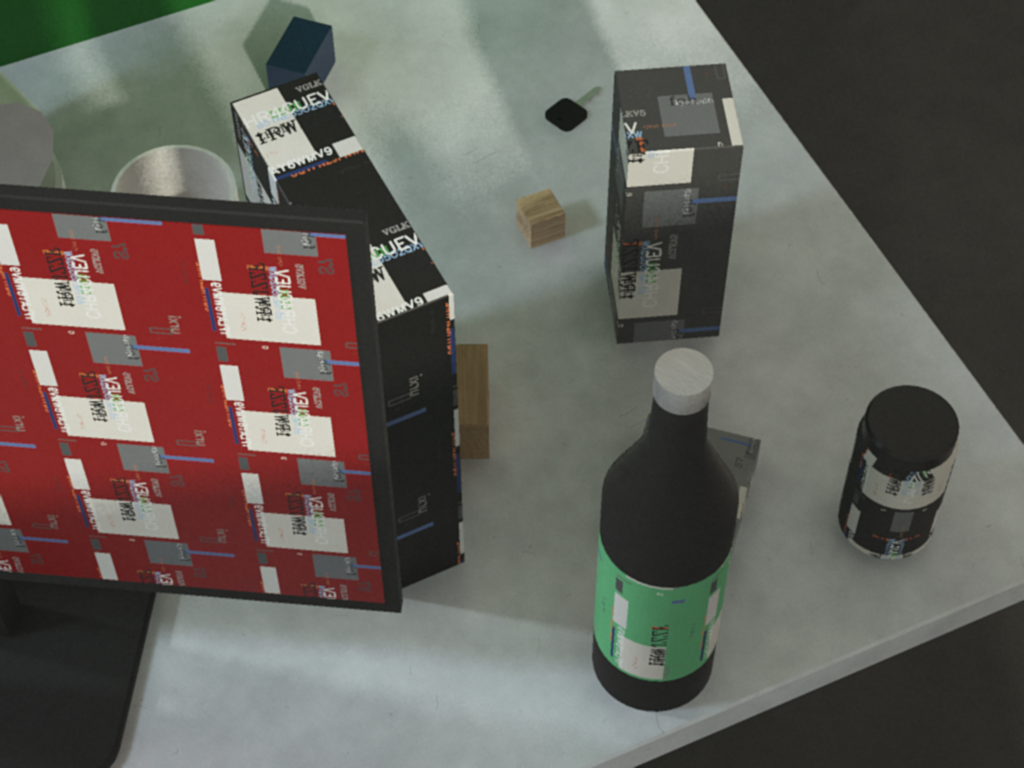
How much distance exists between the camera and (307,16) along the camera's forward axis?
1610 millimetres

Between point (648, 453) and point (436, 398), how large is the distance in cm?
14.3

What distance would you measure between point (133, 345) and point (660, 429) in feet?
0.894

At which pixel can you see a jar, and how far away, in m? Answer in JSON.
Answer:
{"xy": [898, 472], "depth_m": 1.231}

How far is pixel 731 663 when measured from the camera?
1.266 meters

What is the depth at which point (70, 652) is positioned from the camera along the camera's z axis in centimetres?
126.1

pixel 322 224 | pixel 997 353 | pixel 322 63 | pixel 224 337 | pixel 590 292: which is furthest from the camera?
pixel 997 353

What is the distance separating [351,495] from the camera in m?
1.075

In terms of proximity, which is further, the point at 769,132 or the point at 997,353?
the point at 997,353

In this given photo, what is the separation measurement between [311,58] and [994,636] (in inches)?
38.07

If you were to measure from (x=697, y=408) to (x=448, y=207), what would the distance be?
1.649 feet

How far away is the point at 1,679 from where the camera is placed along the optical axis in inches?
49.20

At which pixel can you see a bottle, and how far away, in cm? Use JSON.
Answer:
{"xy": [664, 547], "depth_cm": 109.5}

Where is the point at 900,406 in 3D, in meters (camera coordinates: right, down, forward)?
(0.238, 0.014, 1.239)

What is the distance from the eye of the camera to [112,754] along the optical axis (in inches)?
48.06

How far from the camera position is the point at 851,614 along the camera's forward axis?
1287 mm

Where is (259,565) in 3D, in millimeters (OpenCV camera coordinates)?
(-143, 103, 1144)

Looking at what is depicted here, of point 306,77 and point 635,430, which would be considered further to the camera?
point 635,430

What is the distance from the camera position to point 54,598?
128.4 centimetres
